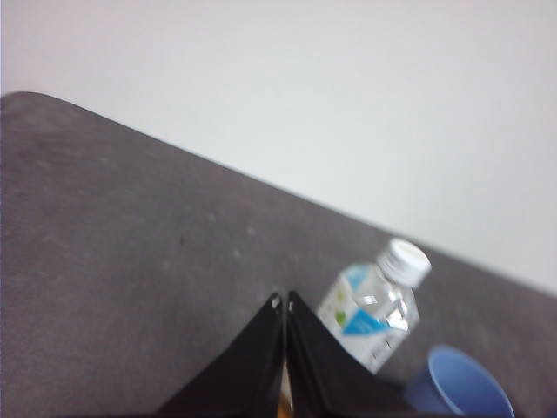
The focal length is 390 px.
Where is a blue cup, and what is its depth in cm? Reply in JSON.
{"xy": [457, 383], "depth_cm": 37.5}
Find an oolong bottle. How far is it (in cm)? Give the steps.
Position in the image: (374, 306)
Edges: (346, 269), (414, 327)
Apparent span = √((414 − 346)² + (327 − 269)²) = 89 px
Physical span ≈ 6.1 cm
Depth = focal length × physical span / apparent span = 390 × 6.1 / 89 = 26.7 cm
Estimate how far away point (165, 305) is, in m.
0.413
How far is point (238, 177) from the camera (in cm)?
72.7
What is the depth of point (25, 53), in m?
0.626
